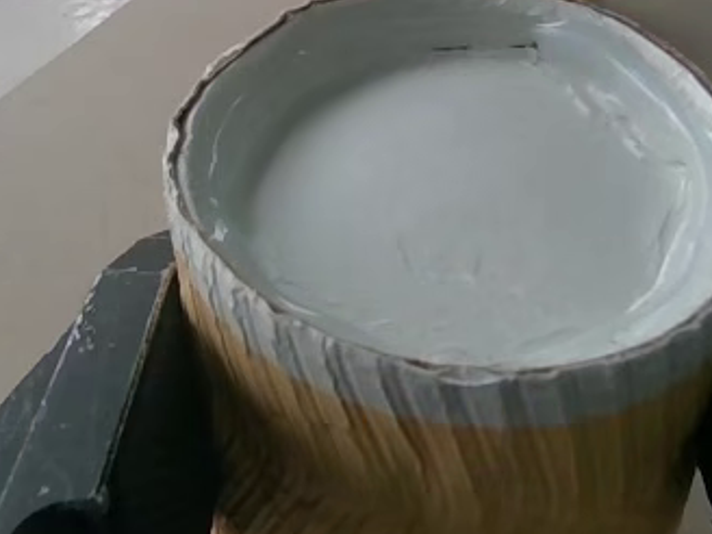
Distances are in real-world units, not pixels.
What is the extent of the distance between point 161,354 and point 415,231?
0.03 metres

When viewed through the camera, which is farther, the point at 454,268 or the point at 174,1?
the point at 174,1

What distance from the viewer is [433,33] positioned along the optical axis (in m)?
0.09

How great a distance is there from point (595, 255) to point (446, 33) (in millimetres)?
32

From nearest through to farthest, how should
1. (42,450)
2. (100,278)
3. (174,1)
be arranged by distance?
(42,450) → (100,278) → (174,1)

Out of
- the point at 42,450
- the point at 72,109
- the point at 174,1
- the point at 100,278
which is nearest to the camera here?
the point at 42,450

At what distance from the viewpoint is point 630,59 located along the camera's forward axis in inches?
3.46

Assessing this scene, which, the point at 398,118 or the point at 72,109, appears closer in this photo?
the point at 398,118

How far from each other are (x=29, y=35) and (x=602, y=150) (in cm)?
19.1

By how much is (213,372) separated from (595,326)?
0.03 m

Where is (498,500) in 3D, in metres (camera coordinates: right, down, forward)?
(0.011, 0.017, 0.066)

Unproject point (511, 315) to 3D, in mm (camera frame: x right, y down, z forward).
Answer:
(13, 4, 70)

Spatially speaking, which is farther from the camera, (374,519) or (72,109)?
(72,109)

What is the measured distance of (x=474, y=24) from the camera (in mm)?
92

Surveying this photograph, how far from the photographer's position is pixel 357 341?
67 millimetres

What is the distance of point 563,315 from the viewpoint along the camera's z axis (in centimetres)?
7.0

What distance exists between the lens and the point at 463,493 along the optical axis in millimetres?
66

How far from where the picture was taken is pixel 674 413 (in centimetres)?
7.0

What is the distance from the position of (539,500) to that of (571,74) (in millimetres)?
46

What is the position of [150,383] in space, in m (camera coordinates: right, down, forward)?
(-0.017, 0.009, 0.071)

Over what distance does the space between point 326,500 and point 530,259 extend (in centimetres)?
2.7

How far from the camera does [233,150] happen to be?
0.266ft

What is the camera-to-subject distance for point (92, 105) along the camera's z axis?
0.21 m
